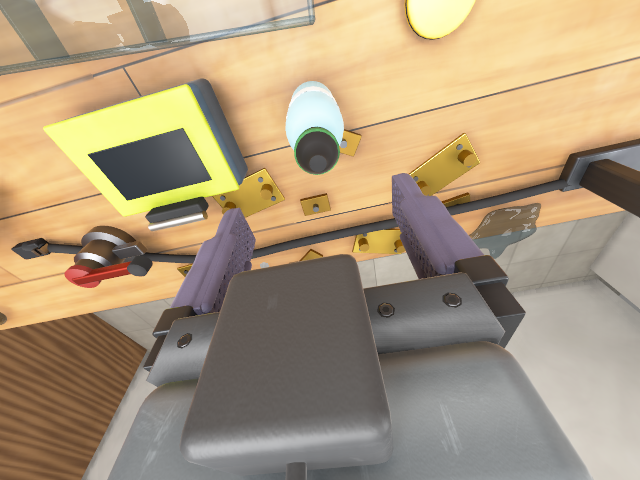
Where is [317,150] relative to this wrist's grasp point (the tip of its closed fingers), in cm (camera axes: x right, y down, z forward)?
(0.0, -4.3, 1.2)

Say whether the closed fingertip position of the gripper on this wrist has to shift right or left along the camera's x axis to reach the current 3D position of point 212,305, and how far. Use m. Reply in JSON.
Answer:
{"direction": "left", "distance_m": 0.043}

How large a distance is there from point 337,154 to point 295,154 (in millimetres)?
32

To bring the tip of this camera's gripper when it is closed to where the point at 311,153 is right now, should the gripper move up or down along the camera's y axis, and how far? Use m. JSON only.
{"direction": "up", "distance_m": 0.042}

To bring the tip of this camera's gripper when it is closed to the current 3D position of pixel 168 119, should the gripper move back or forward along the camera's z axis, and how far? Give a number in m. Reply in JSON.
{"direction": "forward", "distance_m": 0.100}

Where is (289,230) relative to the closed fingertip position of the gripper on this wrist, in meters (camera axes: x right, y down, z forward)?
(-0.053, 0.002, 0.277)

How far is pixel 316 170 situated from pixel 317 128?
0.101 feet

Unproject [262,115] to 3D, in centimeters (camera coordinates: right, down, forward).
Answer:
(-7.5, -16.1, 31.3)

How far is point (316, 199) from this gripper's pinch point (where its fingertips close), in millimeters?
234

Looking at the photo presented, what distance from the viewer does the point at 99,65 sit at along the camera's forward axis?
273 mm

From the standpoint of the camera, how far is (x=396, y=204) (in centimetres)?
14.1

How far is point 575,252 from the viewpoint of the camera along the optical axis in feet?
5.23

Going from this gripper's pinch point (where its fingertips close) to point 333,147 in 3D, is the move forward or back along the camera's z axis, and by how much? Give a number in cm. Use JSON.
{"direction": "forward", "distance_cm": 1.9}

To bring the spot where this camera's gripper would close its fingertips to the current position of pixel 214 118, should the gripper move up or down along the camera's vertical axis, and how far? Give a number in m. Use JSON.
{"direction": "up", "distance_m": 0.118}

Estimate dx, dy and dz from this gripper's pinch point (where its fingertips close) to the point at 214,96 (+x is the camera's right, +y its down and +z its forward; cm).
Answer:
(-12.4, -15.1, 12.9)

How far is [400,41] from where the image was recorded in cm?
27.1

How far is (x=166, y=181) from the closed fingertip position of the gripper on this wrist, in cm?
24.2

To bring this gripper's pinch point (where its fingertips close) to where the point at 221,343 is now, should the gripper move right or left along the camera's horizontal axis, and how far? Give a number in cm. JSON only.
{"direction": "left", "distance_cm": 1.7}

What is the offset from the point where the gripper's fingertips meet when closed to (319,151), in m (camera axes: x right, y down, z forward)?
(0.001, -0.043, 0.012)

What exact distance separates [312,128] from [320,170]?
0.105 ft
